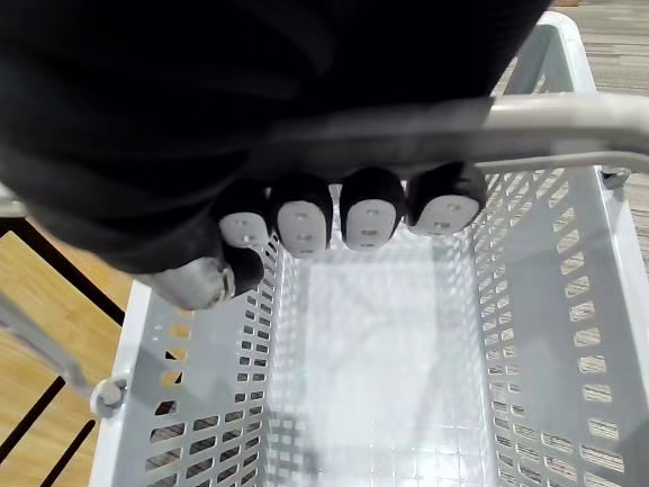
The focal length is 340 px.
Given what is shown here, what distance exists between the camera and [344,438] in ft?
1.06

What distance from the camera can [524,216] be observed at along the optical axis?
261mm

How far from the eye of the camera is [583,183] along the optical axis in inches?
7.57

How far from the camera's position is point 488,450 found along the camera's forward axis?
11.92 inches

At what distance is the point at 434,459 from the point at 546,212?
23.5 centimetres

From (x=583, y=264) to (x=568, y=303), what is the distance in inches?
1.03

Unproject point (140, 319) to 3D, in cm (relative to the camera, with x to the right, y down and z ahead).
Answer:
(-10.4, 4.3, 18.4)

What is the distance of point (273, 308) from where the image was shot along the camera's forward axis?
1.204 ft

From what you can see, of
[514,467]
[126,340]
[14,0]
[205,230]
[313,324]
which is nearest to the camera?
[14,0]

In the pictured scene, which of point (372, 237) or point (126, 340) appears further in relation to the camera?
point (126, 340)

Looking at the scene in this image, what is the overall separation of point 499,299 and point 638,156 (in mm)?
257

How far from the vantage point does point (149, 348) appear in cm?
18.5

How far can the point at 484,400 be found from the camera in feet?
1.05

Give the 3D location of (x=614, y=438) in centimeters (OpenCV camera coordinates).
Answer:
(14.0, 9.4, 16.4)

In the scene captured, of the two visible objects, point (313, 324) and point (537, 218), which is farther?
point (313, 324)

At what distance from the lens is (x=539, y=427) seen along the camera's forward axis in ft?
0.74

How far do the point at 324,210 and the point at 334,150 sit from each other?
0.01 meters

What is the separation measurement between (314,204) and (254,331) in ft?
0.87

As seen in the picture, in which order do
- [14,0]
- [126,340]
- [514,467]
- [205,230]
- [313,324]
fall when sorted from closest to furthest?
[14,0]
[205,230]
[126,340]
[514,467]
[313,324]

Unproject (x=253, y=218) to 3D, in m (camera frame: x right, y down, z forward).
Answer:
(-0.018, -0.006, 0.086)

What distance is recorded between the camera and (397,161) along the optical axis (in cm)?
8.0

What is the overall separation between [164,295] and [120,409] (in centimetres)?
12.2

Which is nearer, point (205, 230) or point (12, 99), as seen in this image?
point (12, 99)
